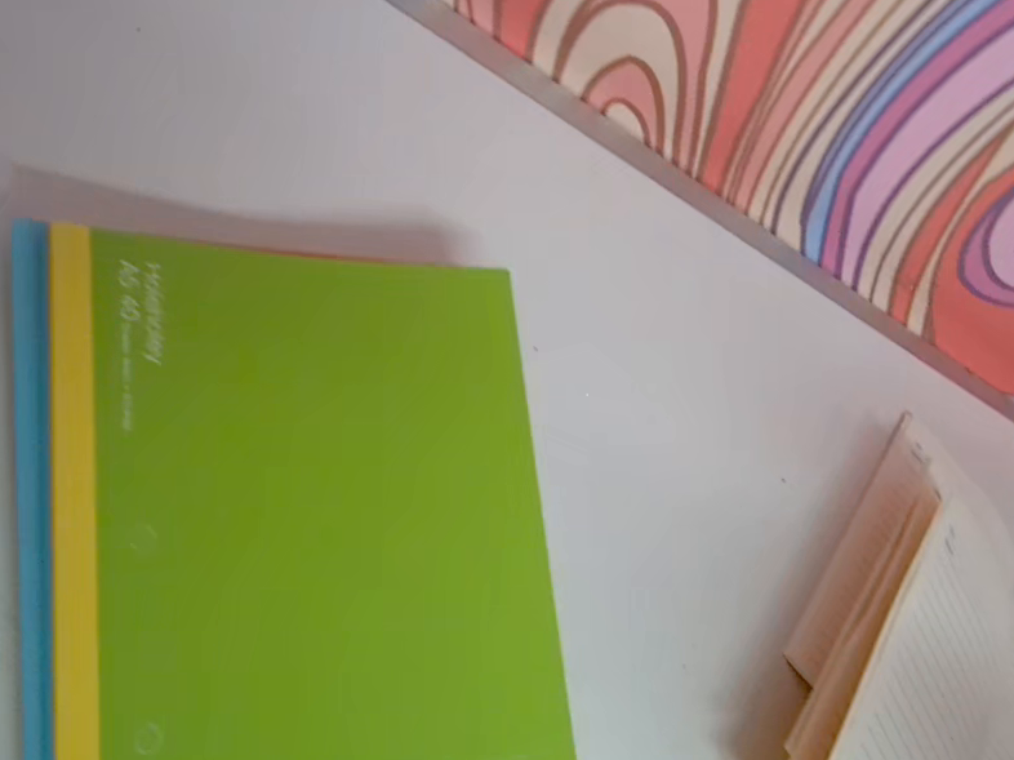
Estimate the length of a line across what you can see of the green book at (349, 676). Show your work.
True size ≈ 15.3 cm
Opposite edges: (24, 686), (561, 670)
Size in the image = √((561 - 24)² + (686 - 670)²) = 537 px
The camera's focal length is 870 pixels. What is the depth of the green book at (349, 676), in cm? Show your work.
Distance = focal length · true size / size in the image = 870 · 15.3 / 537 = 24.8 cm
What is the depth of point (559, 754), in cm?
28.2
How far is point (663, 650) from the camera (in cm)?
36.2
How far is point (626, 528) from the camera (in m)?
0.368
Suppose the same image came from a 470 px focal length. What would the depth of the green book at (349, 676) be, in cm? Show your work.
Distance = focal length · true size / size in the image = 470 · 15.3 / 537 = 13.4 cm
